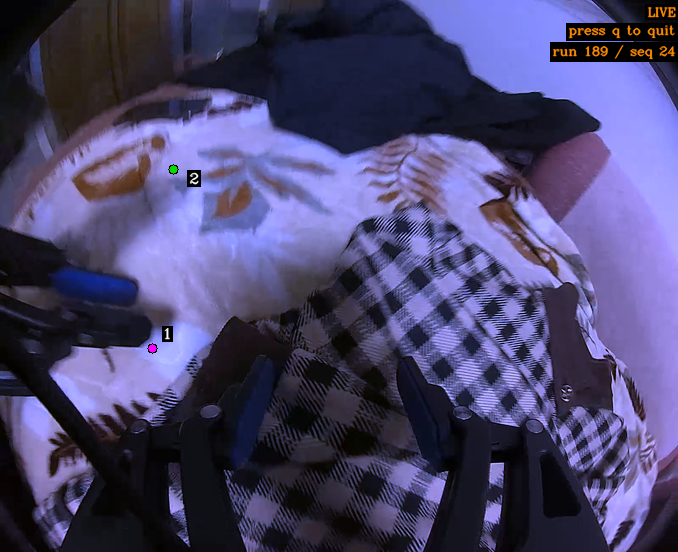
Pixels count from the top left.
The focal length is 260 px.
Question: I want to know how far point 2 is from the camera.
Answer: 20.1 centimetres

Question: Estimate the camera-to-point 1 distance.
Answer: 12.9 centimetres

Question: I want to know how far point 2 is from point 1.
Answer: 17.7 centimetres

